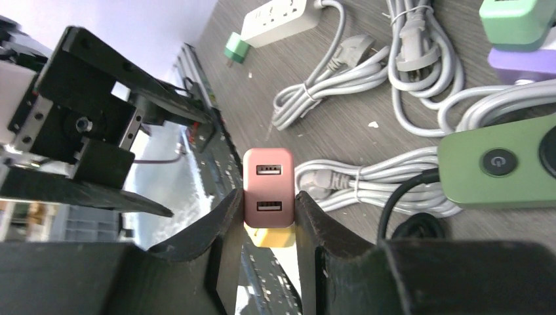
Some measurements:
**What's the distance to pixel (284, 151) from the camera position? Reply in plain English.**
In camera coordinates, pixel (284, 151) has a depth of 5.5 inches.

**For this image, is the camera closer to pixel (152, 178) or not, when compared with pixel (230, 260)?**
no

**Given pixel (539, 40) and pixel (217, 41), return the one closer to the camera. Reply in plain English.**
Of pixel (217, 41) and pixel (539, 40), the one nearer the lens is pixel (539, 40).

